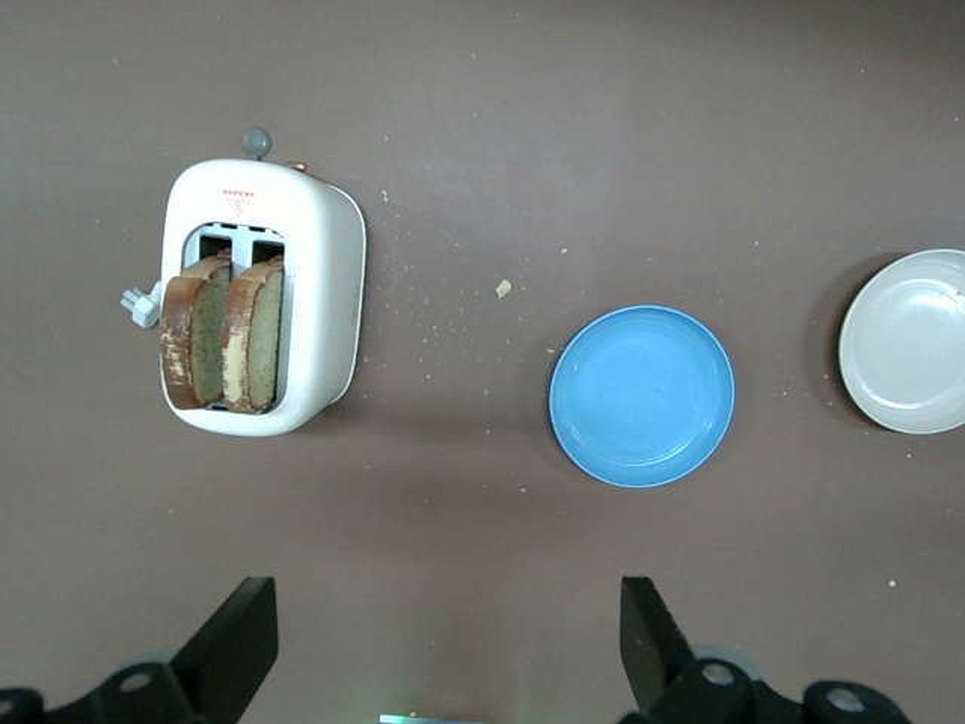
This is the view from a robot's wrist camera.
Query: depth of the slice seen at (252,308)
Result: 0.395 m
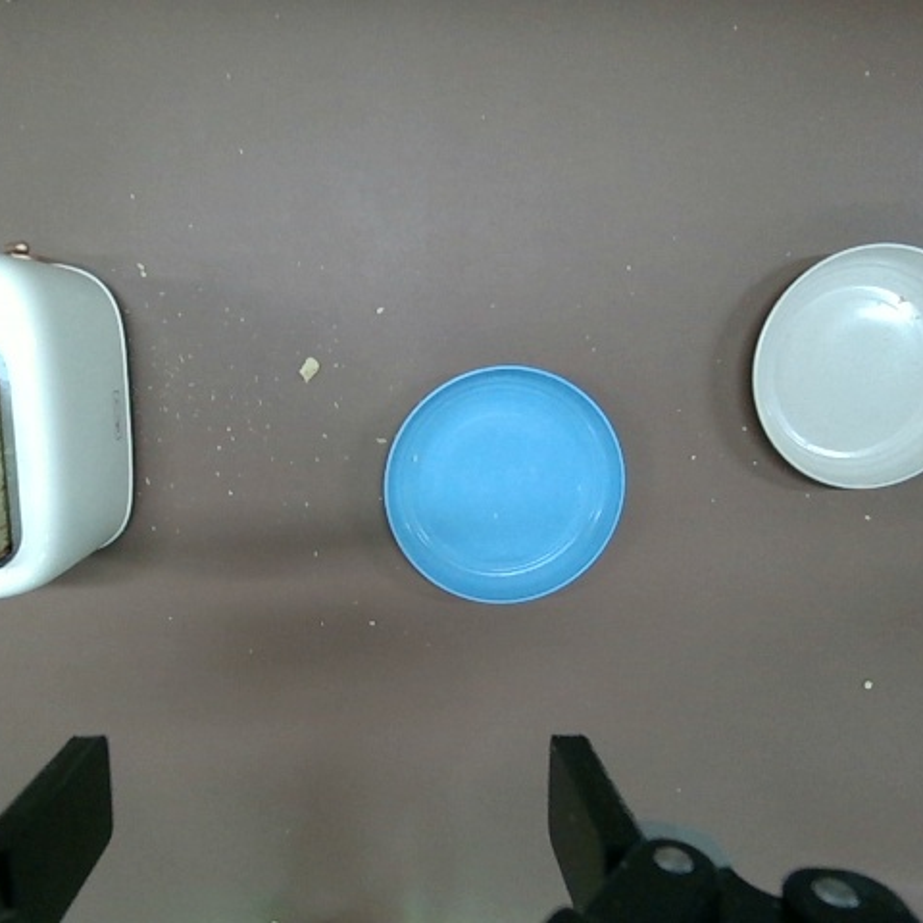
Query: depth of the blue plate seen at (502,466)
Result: 0.627 m
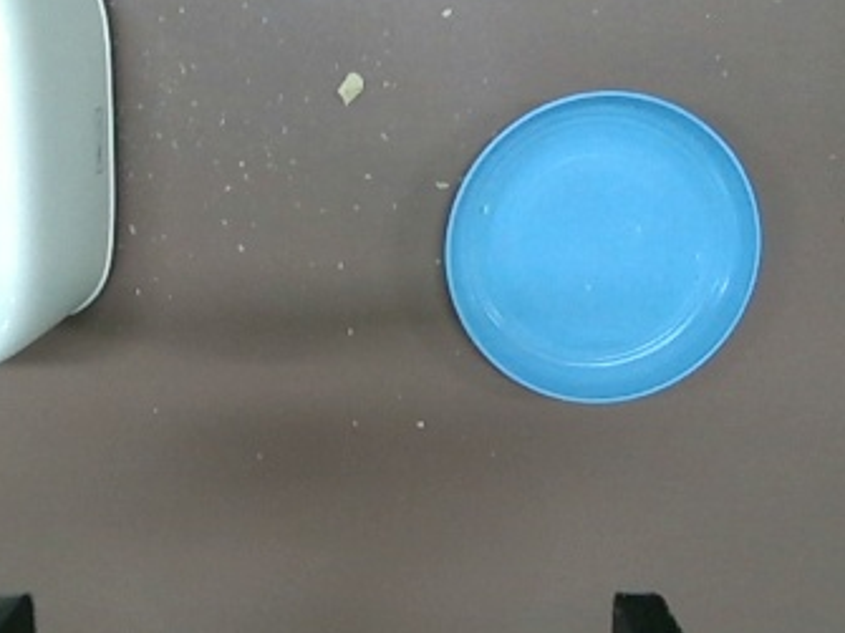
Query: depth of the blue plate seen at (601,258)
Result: 0.630 m
